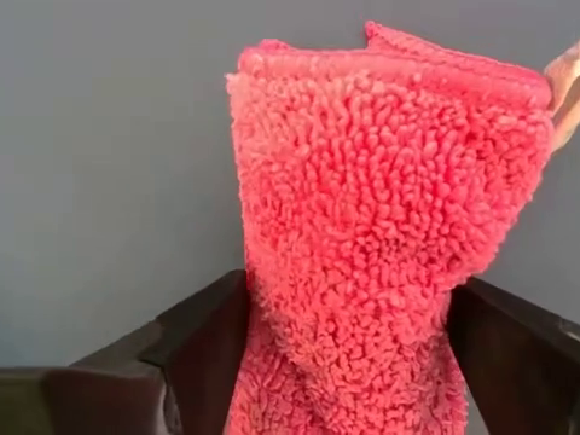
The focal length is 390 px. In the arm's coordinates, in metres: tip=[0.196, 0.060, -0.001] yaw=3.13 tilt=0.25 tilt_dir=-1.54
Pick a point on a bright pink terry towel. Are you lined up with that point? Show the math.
Bright pink terry towel: pixel (392, 133)
Where the gripper would land: (344, 289)
Gap right in the image ≈ 0.007 m
Gap up in the image ≈ 0.039 m
Image right, in the arm's axes = (cos(yaw), sin(yaw)) = (cos(3.13), sin(3.13)) = (-1.000, 0.012)
Image up, in the arm's axes = (-sin(yaw), cos(yaw)) = (-0.012, -1.000)
Move = gap right × image right + gap up × image up = 0.007 × (-1.000, 0.012) + 0.039 × (-0.012, -1.000) = (-0.007, -0.039) m
New position = tip + move = (0.196, 0.060) + (-0.007, -0.039) = (0.189, 0.021) m
Length of the move = √((-0.007)² + (-0.039)²) = 0.040 m
Lined up (within 0.02 m)? 0.040 ≥ 0.02, so no
